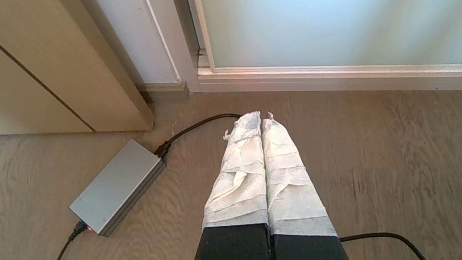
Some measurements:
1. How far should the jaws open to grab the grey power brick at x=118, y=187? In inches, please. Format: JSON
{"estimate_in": 4.6}
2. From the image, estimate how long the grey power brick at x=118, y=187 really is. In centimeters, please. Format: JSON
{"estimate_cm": 22.0}
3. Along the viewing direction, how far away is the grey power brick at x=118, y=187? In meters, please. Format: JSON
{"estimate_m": 0.715}
